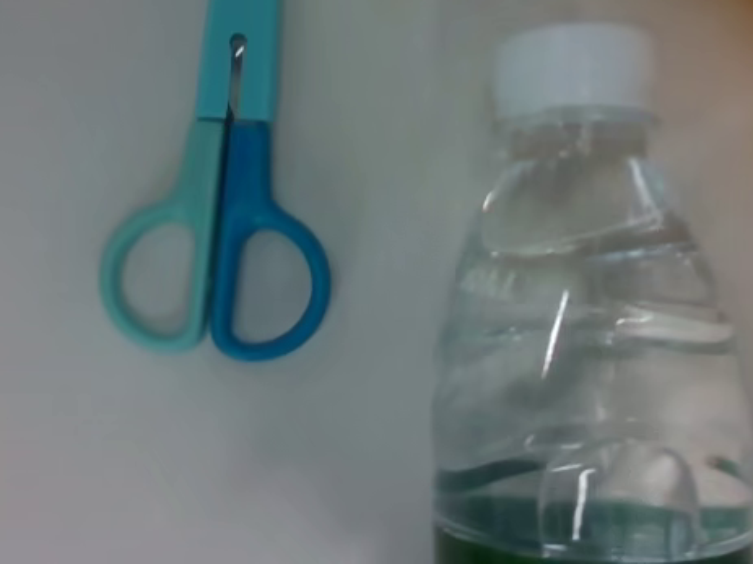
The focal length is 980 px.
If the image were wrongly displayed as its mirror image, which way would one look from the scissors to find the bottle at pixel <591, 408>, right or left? Left.
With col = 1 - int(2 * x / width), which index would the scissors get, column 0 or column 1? Column 1.
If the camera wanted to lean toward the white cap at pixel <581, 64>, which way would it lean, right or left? Right.
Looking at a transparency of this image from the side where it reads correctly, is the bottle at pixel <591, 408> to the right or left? Right.
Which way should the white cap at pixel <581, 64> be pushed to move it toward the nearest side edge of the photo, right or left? Right.
